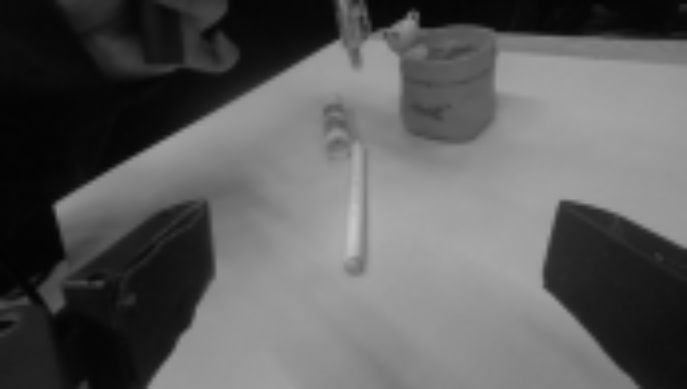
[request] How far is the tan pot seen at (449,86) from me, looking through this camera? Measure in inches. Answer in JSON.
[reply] {"value_in": 10.9}
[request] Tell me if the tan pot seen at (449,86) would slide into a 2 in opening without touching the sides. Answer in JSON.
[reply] {"value": false}
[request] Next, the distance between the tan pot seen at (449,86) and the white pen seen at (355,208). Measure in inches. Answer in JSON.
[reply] {"value_in": 4.8}
